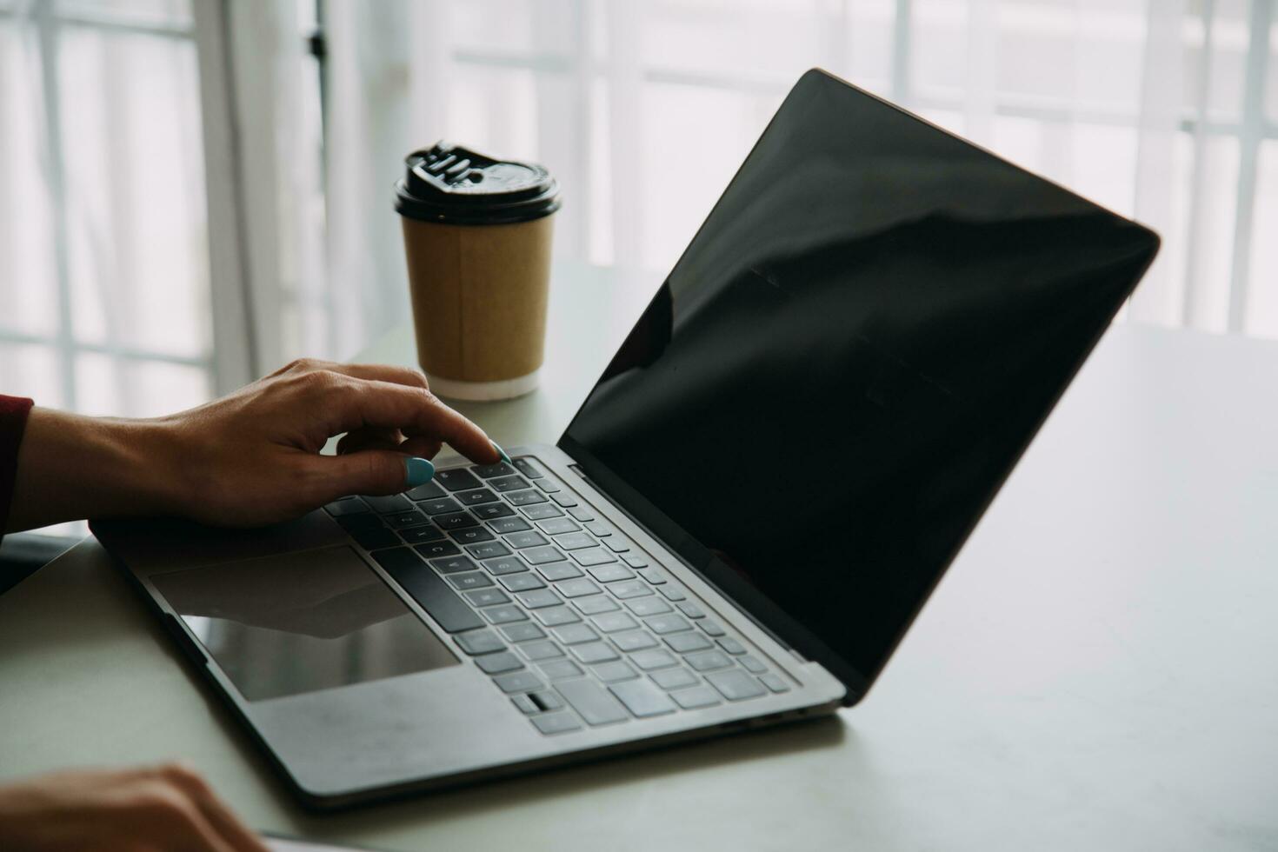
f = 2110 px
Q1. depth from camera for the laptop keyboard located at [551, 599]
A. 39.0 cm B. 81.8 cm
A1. B

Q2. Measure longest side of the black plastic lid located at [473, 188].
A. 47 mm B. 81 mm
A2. B

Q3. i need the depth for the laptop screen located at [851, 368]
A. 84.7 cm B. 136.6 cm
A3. A

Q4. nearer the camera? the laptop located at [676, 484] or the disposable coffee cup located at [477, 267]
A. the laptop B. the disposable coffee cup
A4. A

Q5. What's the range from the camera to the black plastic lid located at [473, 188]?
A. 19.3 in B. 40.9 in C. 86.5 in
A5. B

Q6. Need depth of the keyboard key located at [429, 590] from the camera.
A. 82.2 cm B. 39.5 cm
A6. A

